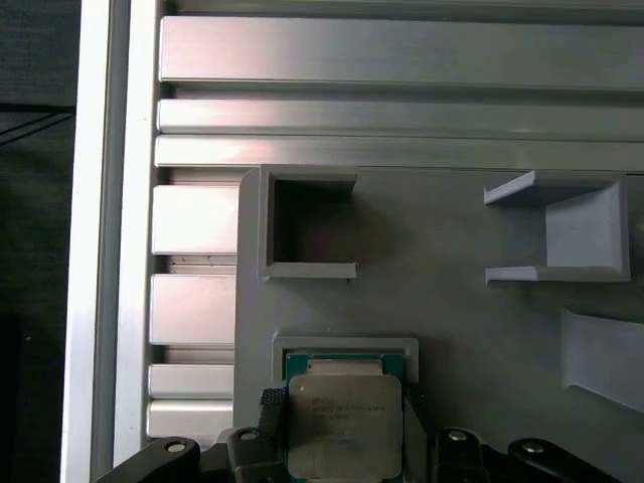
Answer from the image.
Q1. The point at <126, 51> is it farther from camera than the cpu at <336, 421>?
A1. Yes.

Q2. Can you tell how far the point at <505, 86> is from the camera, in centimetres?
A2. 18.5 centimetres.

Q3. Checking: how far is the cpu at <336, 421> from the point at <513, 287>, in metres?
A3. 0.095 metres.

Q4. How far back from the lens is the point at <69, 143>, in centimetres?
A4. 104.7 centimetres.

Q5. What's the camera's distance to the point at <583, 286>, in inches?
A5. 6.8 inches.

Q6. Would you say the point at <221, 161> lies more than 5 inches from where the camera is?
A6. Yes.

